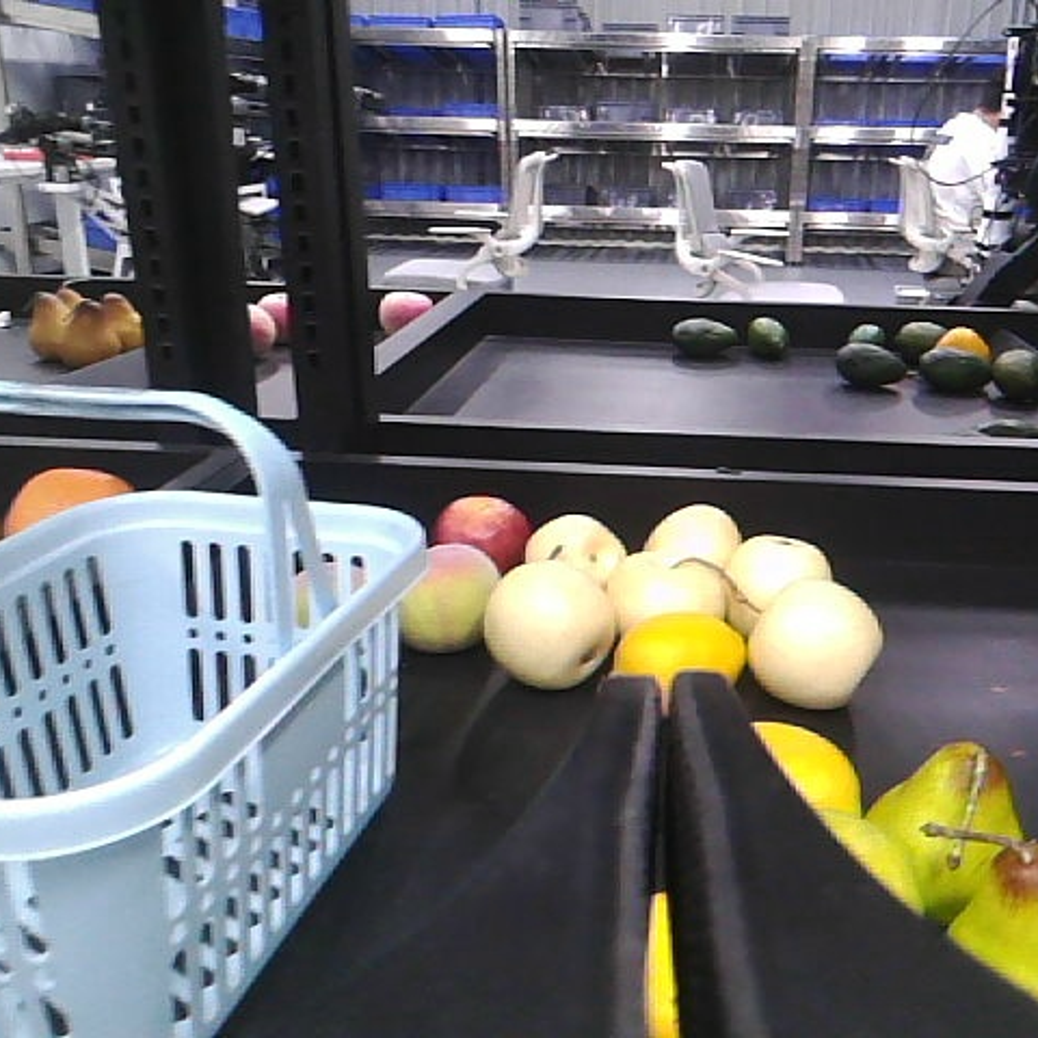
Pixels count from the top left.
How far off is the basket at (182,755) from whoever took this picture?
The depth is 35.1 cm.
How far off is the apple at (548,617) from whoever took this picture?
The depth is 67.1 cm.
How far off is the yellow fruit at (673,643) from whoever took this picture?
The depth is 64.8 cm.
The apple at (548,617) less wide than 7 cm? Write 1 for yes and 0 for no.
0
